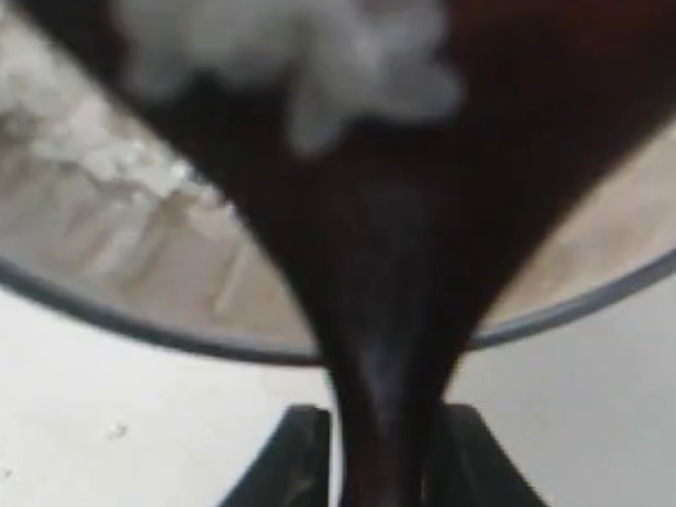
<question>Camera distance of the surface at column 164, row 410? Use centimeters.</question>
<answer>I'd say 19.3 cm.</answer>
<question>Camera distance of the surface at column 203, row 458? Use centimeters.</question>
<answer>I'd say 20.6 cm.</answer>
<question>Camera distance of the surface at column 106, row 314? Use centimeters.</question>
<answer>I'd say 9.2 cm.</answer>
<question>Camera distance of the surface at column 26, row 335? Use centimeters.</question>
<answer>I'd say 17.1 cm.</answer>
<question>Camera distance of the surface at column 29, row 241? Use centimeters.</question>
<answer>I'd say 9.1 cm.</answer>
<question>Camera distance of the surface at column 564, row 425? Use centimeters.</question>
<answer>I'd say 23.7 cm.</answer>
